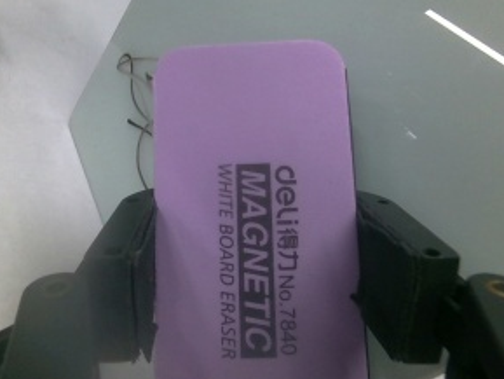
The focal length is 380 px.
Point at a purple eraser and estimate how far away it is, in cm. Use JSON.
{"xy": [262, 343], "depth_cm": 8.3}
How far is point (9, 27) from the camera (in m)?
0.30
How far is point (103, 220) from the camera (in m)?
0.21
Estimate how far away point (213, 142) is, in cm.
8.5
